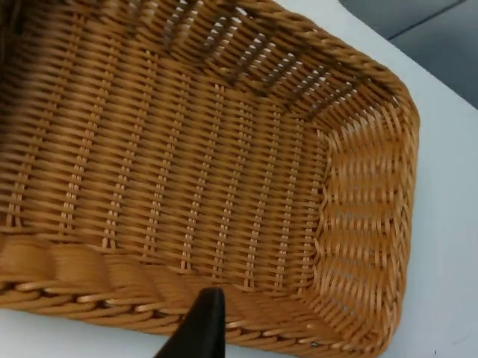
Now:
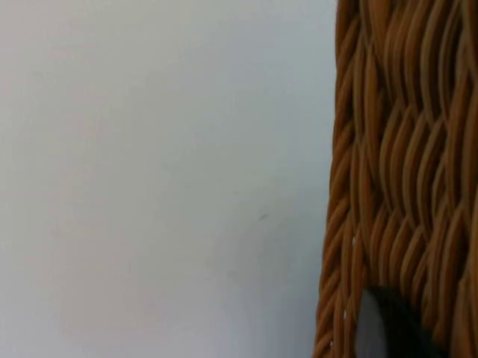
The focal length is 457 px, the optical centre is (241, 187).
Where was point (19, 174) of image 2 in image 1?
out of view
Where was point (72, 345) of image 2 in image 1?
out of view
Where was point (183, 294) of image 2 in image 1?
out of view
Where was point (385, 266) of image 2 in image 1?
moved
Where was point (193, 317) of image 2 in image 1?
out of view
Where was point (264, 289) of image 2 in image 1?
out of view
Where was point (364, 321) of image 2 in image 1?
on the gripper
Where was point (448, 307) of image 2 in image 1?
on the gripper
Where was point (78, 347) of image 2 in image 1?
out of view
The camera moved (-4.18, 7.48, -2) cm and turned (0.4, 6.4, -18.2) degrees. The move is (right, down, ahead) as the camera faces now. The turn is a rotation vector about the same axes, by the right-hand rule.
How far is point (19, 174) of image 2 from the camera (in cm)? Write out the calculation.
Same point in image 1: out of view, so can't triangulate
Depth: about 25.2 cm
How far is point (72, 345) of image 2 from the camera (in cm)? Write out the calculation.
Same point in image 1: out of view, so can't triangulate
Depth: about 27.0 cm
